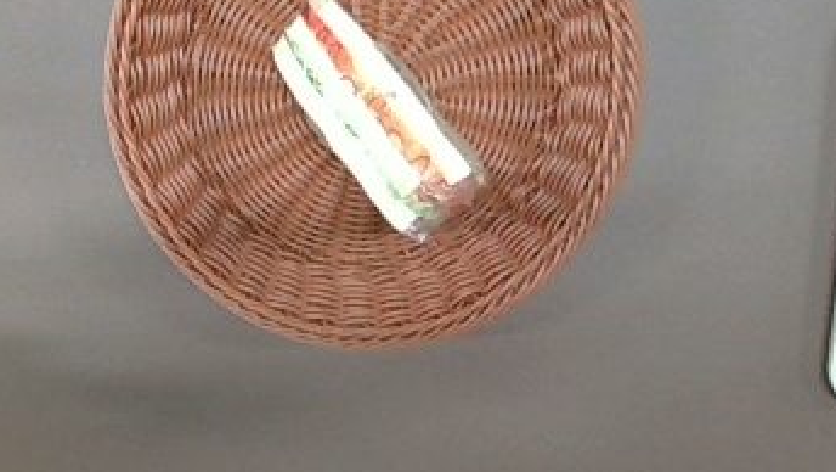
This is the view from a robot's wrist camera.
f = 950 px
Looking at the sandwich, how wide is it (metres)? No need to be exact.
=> The sandwich: about 0.05 m.
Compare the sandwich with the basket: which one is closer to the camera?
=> I'd say the sandwich.
